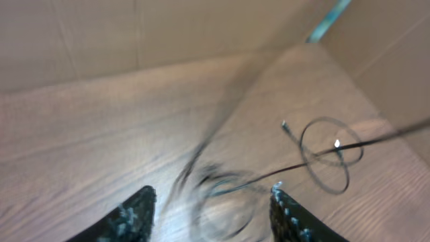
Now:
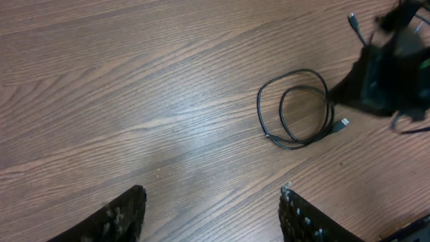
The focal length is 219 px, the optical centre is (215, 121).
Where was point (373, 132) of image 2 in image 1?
[324, 218]
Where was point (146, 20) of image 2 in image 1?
[118, 142]
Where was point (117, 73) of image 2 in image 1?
[89, 191]
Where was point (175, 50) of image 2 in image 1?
[143, 165]
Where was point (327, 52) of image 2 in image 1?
[270, 153]
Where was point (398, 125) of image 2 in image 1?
[343, 209]
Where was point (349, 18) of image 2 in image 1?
[283, 125]
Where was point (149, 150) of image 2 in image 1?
out of view
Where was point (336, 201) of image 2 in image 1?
out of view
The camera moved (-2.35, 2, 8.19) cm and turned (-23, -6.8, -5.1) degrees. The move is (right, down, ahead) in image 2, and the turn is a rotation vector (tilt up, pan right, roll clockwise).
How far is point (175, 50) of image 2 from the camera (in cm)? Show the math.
Match in image 1: (143, 165)
Lens distortion: small
Without the rotation = (143, 165) rotated by (23, 6.8, 5.1) degrees = (171, 71)
Shift in y = 71 - 50 = 21 px
Pixels from centre = 71 - 121 = -50 px
Depth = (focal length × move down - pixels from centre × move ahead) / shift = (219 × 2 - (-50) × 8.19) / 21 = (438 - (-409.5)) / 21 = 847.5 / 21 = 40.4 cm
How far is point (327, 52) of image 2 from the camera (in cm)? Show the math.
Match in image 1: (270, 153)
Lens distortion: small
Without the rotation = (270, 153) rotated by (23, 6.8, 5.1) degrees = (301, 70)
Shift in x = 301 - 327 = -26 px
Pixels from centre = 301 - 215 = 86 px
Depth = (focal length × move right - pixels from centre × move ahead) / shift = (219 × (-2.35) - 86 × 8.19) / (-26) = (-514.65 - 704.34) / (-26) = -1218.99 / (-26) = 46.9 cm
